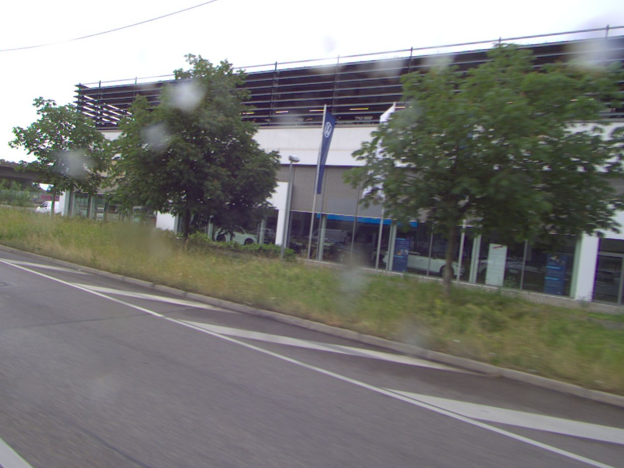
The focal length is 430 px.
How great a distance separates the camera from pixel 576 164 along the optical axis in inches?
380

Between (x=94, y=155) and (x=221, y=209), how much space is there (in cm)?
1054

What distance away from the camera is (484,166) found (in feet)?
31.0

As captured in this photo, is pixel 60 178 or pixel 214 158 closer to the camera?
pixel 214 158

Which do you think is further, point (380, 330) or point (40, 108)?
point (40, 108)

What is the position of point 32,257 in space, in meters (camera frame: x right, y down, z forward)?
(-7.93, 0.65, 11.48)

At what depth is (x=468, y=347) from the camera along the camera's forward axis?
7108 mm

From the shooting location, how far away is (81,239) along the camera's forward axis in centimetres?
1298

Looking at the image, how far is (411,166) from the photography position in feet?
31.7

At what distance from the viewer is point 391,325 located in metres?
7.89

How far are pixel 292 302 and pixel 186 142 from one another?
7.64 m

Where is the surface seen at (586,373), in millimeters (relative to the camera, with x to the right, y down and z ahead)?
(3862, 1901, 6436)

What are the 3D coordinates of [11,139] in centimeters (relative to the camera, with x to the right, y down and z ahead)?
(-1531, -463, 2056)

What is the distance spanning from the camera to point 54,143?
2152 centimetres

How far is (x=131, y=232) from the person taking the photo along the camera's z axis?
15732mm

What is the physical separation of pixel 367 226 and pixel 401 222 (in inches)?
1442

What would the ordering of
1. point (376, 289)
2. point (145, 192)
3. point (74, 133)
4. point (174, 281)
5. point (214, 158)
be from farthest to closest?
point (74, 133)
point (214, 158)
point (145, 192)
point (376, 289)
point (174, 281)

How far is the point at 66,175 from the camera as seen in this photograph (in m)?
20.3

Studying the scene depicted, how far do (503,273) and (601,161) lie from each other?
15964 mm

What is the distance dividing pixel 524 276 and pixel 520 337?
17372 mm

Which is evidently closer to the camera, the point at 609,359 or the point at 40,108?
the point at 609,359

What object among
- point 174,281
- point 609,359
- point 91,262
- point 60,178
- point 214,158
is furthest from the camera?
point 60,178

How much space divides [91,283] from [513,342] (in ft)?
26.9
